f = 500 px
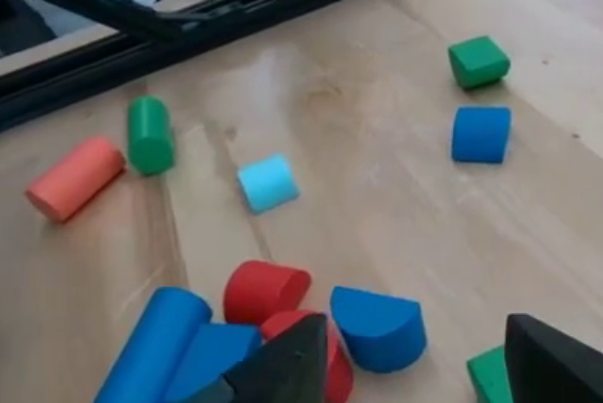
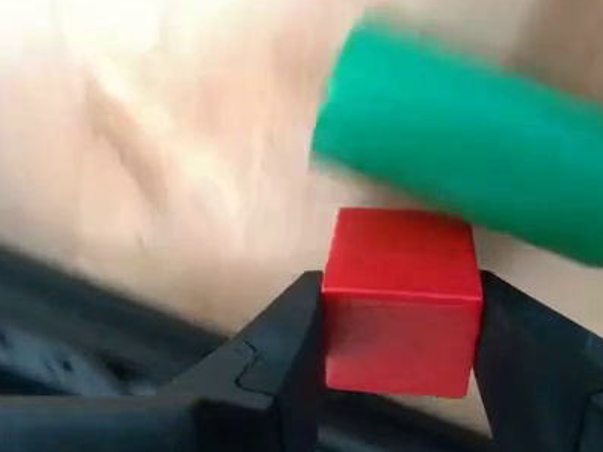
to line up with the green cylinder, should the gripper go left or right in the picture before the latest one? left
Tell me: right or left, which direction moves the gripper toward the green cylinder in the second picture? right
